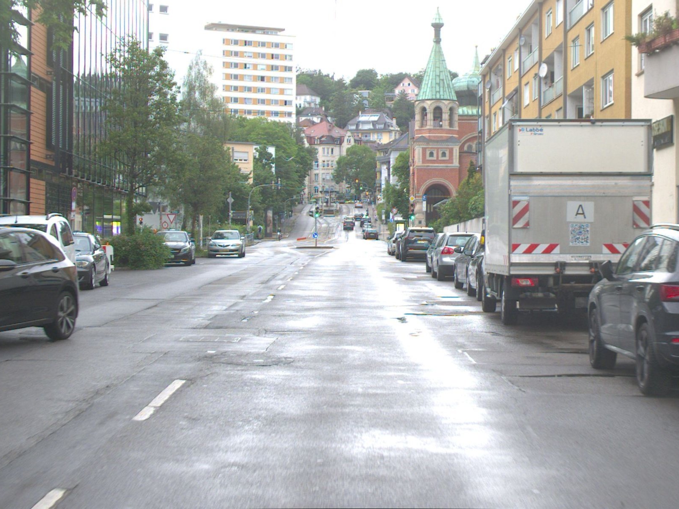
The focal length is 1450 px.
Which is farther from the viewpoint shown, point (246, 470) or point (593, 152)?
point (593, 152)

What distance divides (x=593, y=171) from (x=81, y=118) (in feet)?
128

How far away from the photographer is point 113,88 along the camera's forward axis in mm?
64891

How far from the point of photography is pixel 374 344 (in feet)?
59.8

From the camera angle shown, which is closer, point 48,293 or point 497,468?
point 497,468

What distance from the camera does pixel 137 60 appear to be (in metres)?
55.4

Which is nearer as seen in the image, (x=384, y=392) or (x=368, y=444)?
(x=368, y=444)

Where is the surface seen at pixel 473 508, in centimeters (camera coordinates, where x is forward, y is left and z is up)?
(807, -74, -140)

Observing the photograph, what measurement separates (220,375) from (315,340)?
181 inches

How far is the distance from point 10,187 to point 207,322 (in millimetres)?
29240

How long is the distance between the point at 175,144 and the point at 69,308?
1421 inches

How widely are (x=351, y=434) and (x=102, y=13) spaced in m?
29.0

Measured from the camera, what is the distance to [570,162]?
21.5 m

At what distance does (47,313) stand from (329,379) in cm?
517

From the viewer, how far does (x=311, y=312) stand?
81.9ft

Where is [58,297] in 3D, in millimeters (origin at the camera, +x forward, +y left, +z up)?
(18255, 3514, -543)

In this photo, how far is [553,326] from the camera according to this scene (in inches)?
859

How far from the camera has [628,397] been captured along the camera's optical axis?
13.4 meters

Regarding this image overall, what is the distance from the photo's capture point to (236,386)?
13814 millimetres

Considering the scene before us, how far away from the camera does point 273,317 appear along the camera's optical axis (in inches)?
925

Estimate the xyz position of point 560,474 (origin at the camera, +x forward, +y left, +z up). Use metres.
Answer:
(9.09, -1.38, -1.37)

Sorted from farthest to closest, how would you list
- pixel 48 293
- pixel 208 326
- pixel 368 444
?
pixel 208 326 → pixel 48 293 → pixel 368 444

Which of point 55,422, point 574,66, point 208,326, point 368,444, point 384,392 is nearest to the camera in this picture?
point 368,444
